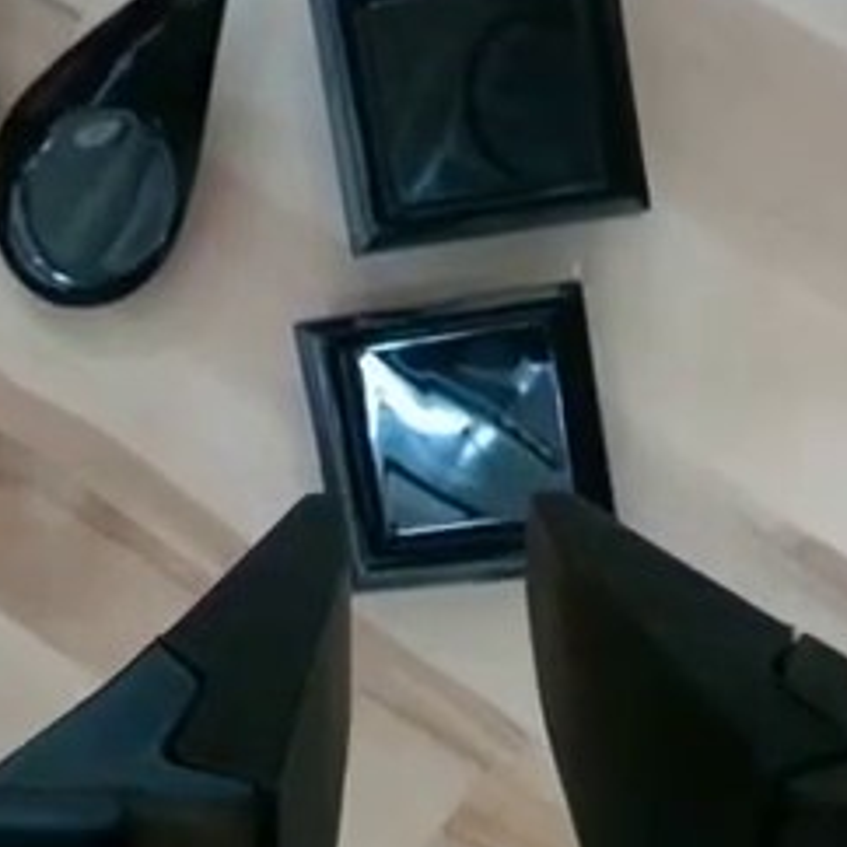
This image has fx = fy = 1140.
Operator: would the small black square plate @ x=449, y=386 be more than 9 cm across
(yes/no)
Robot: No.
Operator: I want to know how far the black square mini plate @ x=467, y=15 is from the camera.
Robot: The depth is 23.4 cm.
